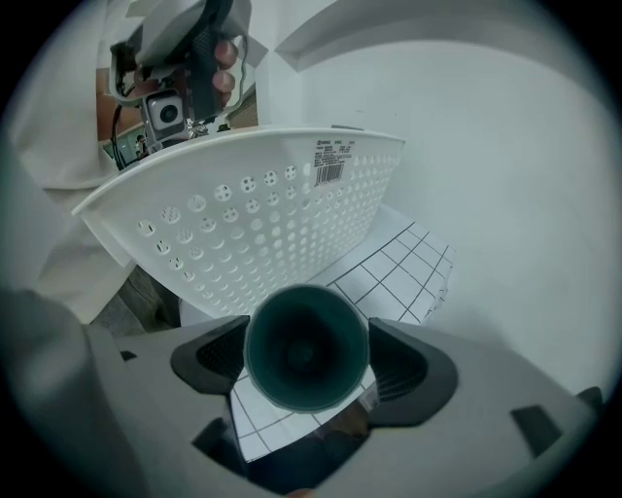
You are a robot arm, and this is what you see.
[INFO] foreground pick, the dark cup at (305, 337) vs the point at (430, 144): dark cup at (305, 337)
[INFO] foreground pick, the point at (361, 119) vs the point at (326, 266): point at (326, 266)
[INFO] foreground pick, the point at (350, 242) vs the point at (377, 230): point at (350, 242)
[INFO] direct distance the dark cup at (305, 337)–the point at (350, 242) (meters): 0.219
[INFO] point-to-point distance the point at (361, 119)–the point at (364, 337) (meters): 0.750
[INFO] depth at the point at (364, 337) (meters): 0.076
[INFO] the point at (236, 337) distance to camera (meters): 0.065
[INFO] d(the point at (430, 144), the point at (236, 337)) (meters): 0.600
